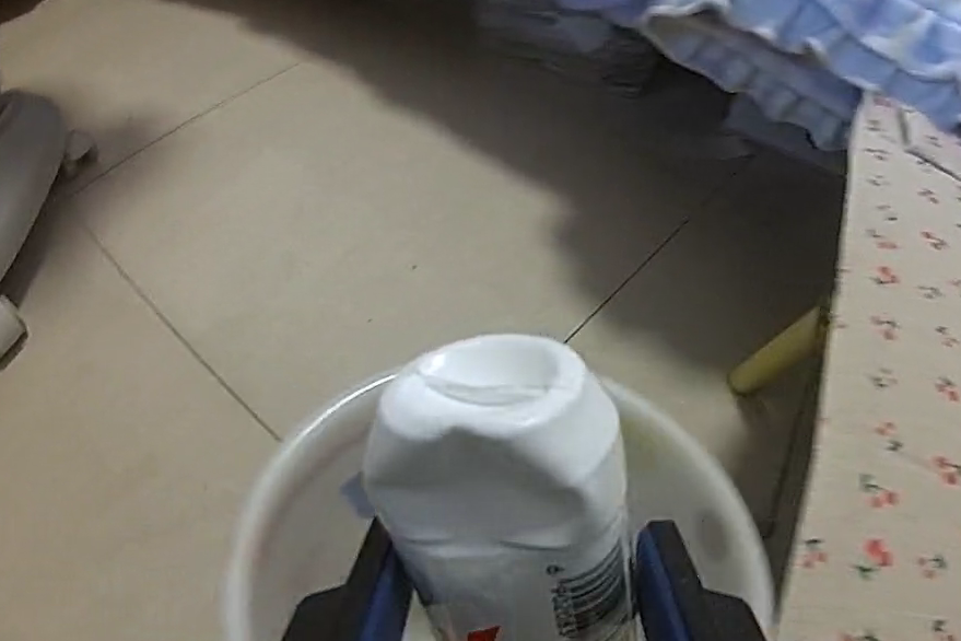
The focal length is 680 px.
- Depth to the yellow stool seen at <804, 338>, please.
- about 53.6 cm
